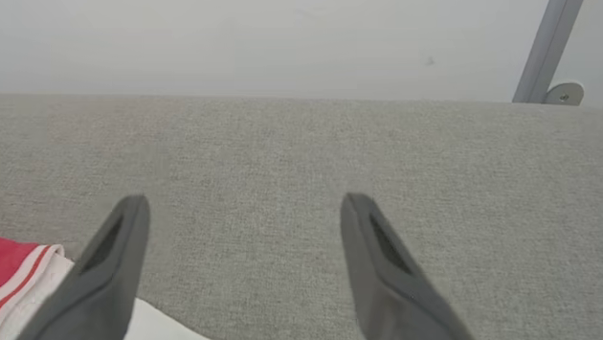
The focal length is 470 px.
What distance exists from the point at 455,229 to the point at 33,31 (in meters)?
0.483

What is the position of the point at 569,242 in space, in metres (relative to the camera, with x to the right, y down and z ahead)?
(0.147, 0.039, 0.290)

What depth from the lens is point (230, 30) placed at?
50.9cm

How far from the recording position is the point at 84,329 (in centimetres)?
7.5

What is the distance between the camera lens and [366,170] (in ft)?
1.064

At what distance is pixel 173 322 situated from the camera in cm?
22.6

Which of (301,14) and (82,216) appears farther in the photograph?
(301,14)

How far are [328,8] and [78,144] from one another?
29.6 cm

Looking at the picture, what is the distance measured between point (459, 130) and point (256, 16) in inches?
9.79

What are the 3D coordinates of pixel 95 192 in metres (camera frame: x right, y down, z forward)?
(-0.131, 0.015, 0.293)

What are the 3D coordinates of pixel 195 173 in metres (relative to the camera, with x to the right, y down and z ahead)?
(-0.070, 0.003, 0.313)

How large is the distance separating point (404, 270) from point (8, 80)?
1.973ft

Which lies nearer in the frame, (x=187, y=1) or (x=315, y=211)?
(x=315, y=211)

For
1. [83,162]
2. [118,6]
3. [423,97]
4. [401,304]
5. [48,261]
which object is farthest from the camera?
[423,97]

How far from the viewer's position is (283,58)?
0.535m

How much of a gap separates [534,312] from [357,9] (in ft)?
1.129

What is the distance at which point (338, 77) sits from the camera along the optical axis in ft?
1.810

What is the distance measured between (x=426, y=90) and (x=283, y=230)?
0.346 meters

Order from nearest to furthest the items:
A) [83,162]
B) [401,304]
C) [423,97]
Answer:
[401,304] < [83,162] < [423,97]

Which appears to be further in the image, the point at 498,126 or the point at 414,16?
the point at 414,16

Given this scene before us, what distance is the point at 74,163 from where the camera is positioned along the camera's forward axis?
1.034 feet

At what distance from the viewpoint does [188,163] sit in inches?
12.62

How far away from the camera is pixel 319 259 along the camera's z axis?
26.7 cm
